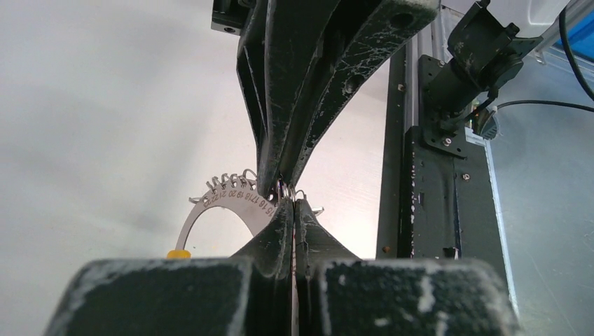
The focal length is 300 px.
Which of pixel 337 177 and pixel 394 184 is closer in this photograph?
pixel 337 177

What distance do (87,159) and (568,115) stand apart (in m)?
0.756

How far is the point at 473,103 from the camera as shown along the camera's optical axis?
0.471 metres

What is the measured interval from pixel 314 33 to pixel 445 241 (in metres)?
0.320

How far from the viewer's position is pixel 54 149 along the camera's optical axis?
0.931 ft

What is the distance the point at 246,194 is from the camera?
179 millimetres

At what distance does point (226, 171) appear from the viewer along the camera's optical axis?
32.0 cm

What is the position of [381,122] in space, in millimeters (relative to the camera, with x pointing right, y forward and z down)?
(114, 419, -67)

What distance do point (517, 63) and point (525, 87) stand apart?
287 millimetres

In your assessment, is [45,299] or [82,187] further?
[82,187]

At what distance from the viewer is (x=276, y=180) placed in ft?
0.525

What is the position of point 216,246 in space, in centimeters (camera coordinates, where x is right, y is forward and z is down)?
(-7.7, 27.9, 7.0)

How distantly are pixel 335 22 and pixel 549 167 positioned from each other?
1.703ft

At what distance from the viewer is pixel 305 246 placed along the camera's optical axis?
0.087 m

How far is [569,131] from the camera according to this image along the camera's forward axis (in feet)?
1.734

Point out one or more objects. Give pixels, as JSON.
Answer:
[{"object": "keyring", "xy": [226, 204]}]

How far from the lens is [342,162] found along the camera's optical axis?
0.367m

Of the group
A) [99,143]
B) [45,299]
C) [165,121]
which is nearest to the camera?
[45,299]
